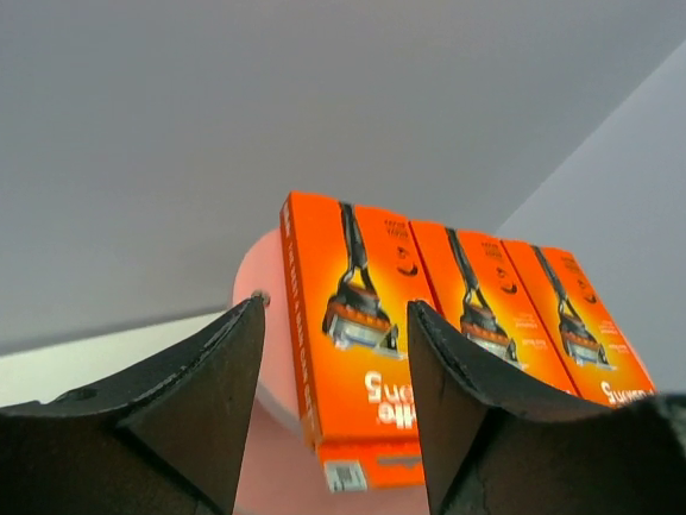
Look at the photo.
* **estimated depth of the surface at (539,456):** 4.9 cm
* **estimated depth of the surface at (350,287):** 29.7 cm
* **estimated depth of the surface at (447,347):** 10.1 cm
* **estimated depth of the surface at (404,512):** 42.6 cm
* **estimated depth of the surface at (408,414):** 25.6 cm
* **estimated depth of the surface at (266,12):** 35.2 cm
